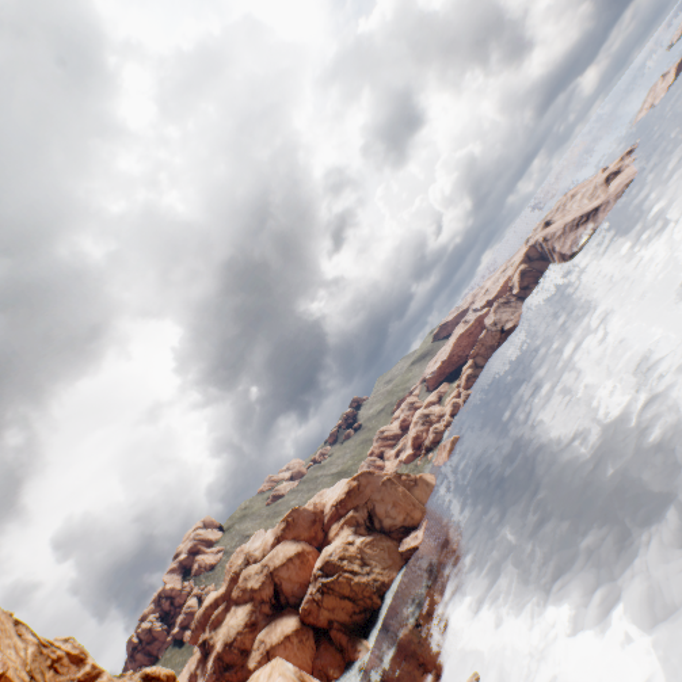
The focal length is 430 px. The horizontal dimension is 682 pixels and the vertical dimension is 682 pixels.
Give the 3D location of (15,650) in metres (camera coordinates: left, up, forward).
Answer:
(25.95, -24.60, 33.17)

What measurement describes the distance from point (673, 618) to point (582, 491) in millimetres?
21895

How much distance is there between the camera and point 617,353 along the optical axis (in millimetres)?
70960

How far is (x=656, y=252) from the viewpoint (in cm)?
8207

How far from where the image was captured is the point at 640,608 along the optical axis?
37.7m

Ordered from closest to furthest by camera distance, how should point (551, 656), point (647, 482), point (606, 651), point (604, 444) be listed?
point (606, 651) < point (551, 656) < point (647, 482) < point (604, 444)

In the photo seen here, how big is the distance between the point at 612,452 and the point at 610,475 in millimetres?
3844

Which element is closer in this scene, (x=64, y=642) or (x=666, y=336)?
(x=64, y=642)

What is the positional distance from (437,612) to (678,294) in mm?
60508

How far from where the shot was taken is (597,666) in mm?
37835

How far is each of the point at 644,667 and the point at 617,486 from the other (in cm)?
2002

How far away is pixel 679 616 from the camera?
34.2 metres

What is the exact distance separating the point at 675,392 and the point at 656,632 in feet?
89.8

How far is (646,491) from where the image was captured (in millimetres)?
45839

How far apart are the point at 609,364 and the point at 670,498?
32848 millimetres

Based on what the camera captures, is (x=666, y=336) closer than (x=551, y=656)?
No

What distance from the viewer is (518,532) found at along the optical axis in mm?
63450

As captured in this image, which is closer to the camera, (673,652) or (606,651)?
(673,652)

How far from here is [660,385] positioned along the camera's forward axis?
2167 inches

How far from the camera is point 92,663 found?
39.2 metres

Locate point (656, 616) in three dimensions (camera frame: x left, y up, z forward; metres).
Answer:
(-25.12, -22.07, 35.93)

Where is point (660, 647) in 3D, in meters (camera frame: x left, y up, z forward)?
(-24.05, -23.22, 33.96)

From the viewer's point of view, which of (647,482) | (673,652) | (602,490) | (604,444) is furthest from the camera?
(604,444)
